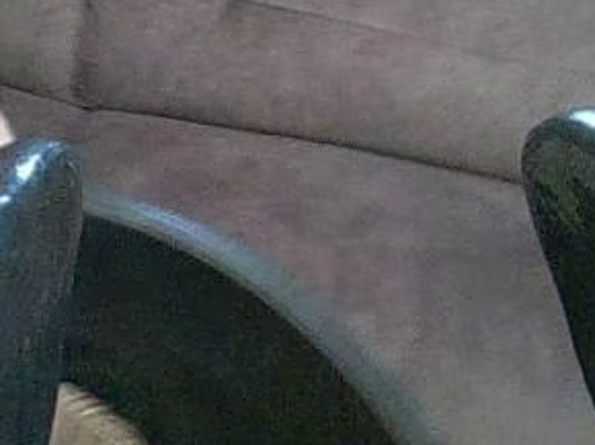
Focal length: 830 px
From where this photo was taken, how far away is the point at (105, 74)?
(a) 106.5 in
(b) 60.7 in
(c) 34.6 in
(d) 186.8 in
(c)
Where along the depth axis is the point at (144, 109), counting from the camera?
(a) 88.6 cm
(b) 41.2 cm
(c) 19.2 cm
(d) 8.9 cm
(a)
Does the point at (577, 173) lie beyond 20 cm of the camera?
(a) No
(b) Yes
(a)
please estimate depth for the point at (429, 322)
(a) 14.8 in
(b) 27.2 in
(b)
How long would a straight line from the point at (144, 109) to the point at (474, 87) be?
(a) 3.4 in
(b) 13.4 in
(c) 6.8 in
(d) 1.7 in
(b)
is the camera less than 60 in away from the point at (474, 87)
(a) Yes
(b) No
(a)
